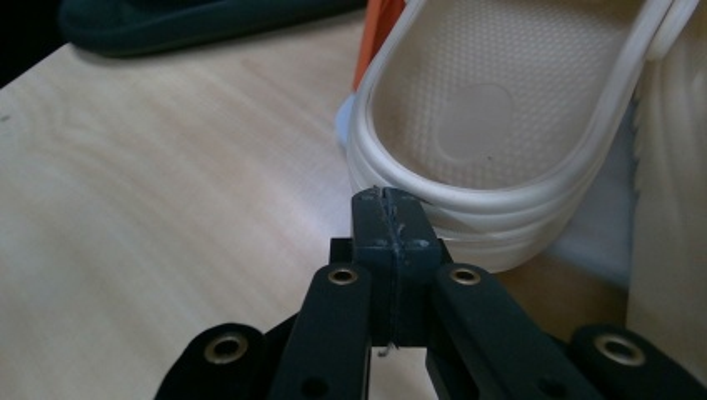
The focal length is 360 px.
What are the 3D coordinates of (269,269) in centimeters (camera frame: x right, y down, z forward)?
(-3.8, 3.1, 16.4)

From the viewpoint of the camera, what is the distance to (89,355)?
0.159 metres

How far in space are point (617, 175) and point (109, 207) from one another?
0.250 metres

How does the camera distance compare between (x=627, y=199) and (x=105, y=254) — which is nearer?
(x=627, y=199)

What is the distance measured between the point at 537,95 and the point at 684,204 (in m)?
0.068

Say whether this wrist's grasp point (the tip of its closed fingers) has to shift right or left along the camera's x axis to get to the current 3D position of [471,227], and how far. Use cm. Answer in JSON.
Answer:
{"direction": "right", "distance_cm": 2.4}

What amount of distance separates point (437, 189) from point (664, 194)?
4.08 inches

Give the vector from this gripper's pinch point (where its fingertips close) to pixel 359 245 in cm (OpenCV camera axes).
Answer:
(-0.7, 0.4, -3.2)

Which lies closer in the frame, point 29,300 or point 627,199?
point 627,199

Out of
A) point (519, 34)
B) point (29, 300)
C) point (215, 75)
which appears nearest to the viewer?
point (519, 34)

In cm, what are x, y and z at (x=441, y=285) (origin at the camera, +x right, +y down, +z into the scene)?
(1.7, 1.7, 7.1)

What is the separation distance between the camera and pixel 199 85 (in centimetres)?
23.8

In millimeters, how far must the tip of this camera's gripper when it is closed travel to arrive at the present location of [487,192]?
33

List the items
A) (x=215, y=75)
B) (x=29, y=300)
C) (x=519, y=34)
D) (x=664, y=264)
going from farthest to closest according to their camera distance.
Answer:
(x=215, y=75)
(x=29, y=300)
(x=519, y=34)
(x=664, y=264)

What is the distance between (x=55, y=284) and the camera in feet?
0.595

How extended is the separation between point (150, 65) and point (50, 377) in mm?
202

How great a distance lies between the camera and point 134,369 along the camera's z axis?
15.3 cm

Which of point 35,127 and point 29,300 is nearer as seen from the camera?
point 29,300

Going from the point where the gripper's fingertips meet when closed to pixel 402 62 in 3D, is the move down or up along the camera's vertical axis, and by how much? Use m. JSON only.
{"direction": "up", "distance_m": 0.063}

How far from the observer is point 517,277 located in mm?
141

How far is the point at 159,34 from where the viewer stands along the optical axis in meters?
0.246

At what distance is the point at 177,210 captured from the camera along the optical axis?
190mm

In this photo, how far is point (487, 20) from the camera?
0.528ft

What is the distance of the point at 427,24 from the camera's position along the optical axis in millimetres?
159

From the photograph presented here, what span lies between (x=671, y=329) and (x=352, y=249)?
0.122 meters

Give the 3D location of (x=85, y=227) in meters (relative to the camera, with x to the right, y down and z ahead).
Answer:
(-0.145, 0.015, 0.196)

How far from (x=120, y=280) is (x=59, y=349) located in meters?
0.037
